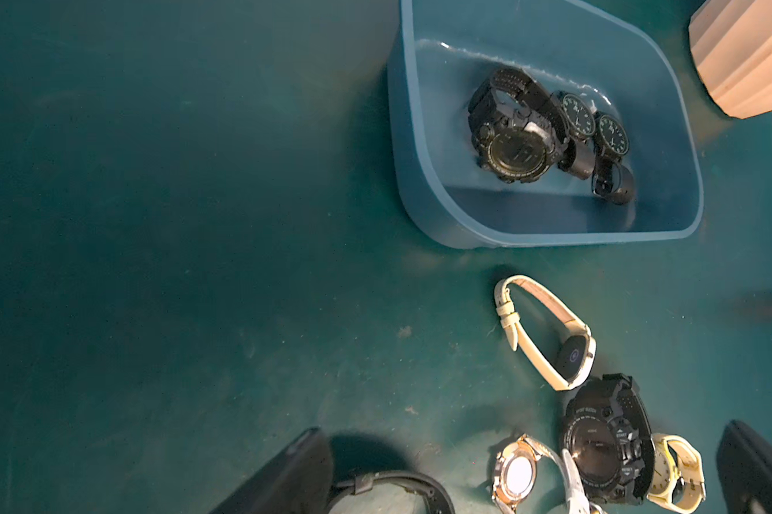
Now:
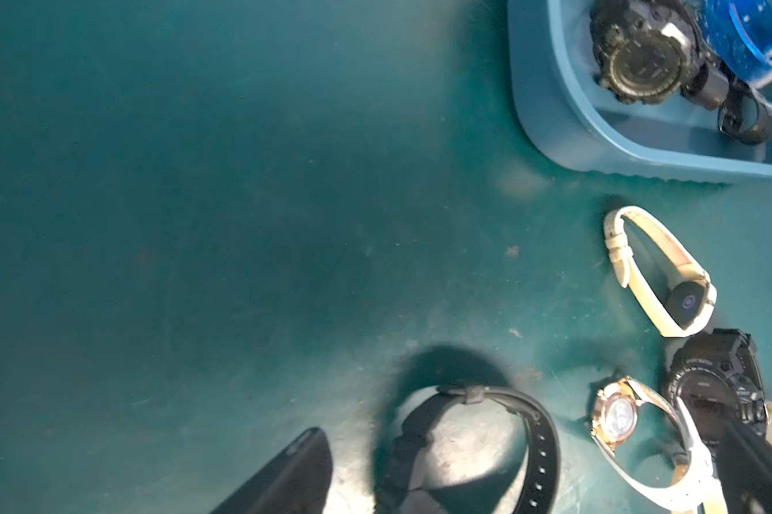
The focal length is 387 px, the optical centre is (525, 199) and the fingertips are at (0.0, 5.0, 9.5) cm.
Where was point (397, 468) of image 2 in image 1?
out of view
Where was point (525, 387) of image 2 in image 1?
[423, 463]
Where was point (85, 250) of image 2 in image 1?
out of view
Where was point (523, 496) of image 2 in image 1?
out of view
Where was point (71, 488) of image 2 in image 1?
out of view
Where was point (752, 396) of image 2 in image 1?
[629, 436]
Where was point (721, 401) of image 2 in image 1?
[609, 444]
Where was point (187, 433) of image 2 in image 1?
out of view
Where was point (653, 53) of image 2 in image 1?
[522, 143]
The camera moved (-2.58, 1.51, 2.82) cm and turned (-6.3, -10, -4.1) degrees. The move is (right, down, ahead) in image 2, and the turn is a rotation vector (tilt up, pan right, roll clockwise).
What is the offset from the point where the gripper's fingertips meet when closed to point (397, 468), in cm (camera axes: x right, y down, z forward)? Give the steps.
Match in image 1: out of view, so can't triangulate
Depth ≈ 14.9 cm
Right of the camera ≈ -4.9 cm
Down from the camera ≈ 9.7 cm
Offset = (right, down, depth) − fingertips = (-4.9, 9.7, 14.9) − (0.0, 5.0, 9.5) = (-4.9, 4.7, 5.4) cm
If I closed now, would that point be between the fingertips? no
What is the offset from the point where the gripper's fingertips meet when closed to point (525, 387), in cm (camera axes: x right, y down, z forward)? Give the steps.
Match in image 1: (423, 463)
Lens distortion: small
With the camera's turn undone = (423, 463) rotated by (6.3, 10, 4.1) degrees = (482, 393)
Shift in x = 482 − 525 = -43 px
Pixels from centre = 482 − 525 = -43 px
Depth = (focal length × move right − pixels from centre × move ahead) / shift = (387 × (-2.58) − (-43) × 2.82) / (-43) = (-998.46 − (-121.26)) / (-43) = -877.2 / (-43) = 20.4 cm
Right of the camera ≈ 0.1 cm
Down from the camera ≈ 9.3 cm
Offset = (right, down, depth) − fingertips = (0.1, 9.3, 20.4) − (0.0, 5.0, 9.5) = (0.1, 4.3, 10.9) cm
If I closed now, would that point be between the fingertips? no
